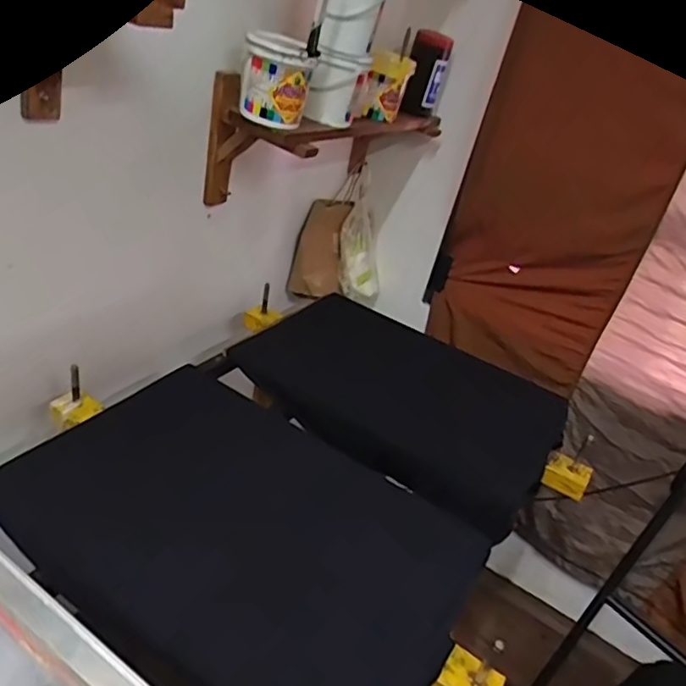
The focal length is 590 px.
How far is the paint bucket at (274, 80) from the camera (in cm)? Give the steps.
Edges: (285, 35), (260, 125)
Real size ≈ 15.4 cm
Size in the image = √((285 − 260)² + (125 − 35)²) = 93 px
Depth = focal length × real size ÷ size in the image = 590 × 15.4 ÷ 93 = 97.7 cm
